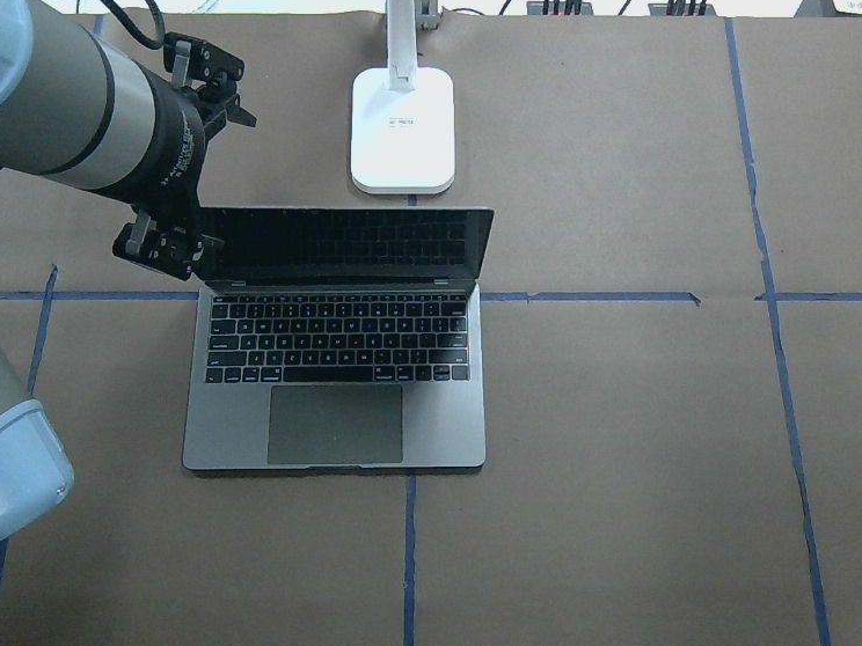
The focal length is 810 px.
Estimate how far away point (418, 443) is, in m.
0.826
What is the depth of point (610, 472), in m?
0.828
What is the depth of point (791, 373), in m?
0.866
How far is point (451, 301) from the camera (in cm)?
88.9
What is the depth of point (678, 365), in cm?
87.0
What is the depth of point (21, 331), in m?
0.878
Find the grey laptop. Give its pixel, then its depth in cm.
(324, 336), 86.7 cm
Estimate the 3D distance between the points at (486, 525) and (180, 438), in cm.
32.5
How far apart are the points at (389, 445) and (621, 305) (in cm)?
30.3
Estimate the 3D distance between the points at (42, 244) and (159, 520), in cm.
35.8
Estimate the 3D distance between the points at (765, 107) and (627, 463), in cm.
49.6
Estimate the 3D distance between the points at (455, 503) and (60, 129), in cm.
54.9
